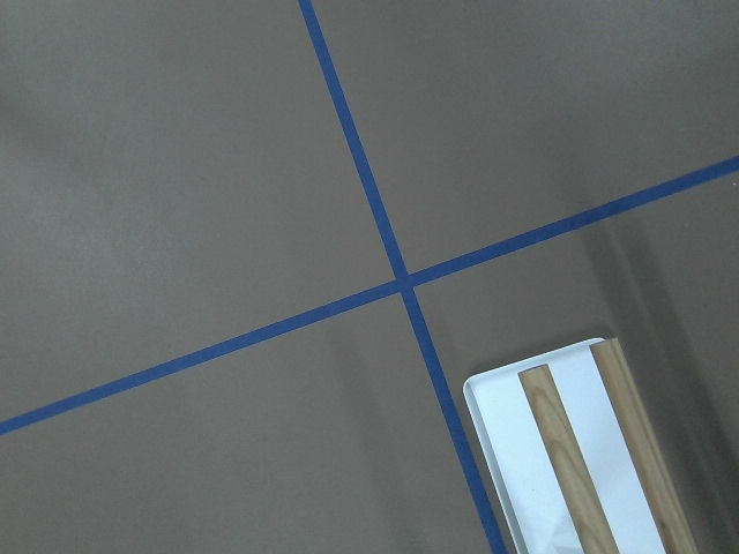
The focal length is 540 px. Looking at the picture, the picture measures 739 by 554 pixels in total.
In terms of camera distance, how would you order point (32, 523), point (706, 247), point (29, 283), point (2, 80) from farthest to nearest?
point (2, 80)
point (29, 283)
point (32, 523)
point (706, 247)

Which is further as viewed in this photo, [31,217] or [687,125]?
[31,217]

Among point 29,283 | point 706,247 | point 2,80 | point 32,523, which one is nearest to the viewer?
point 706,247

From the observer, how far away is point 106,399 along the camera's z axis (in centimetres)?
43.3

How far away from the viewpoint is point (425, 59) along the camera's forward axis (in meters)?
0.430

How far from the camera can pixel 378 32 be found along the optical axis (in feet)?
1.442

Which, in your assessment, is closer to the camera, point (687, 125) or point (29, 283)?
point (687, 125)

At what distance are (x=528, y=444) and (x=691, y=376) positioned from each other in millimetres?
120

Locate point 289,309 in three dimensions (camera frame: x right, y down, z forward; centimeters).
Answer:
(-6.3, 2.3, 41.9)

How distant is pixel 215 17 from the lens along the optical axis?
46.6 cm

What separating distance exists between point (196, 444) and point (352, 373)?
0.134m

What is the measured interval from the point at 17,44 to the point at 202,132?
213 millimetres

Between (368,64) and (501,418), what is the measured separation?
295 mm

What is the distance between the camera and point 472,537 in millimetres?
375

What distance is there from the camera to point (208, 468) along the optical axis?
0.412m

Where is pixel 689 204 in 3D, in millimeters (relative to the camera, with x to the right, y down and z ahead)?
(229, -54, 383)

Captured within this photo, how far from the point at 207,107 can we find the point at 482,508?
383 millimetres

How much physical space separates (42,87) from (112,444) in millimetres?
325

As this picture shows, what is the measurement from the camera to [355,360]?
1.331 feet

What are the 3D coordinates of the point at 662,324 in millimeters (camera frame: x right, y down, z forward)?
(204, 31, 375)

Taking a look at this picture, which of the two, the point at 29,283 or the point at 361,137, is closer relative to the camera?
the point at 361,137

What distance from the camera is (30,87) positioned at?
48.6 centimetres

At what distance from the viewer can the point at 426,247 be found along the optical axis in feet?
1.342
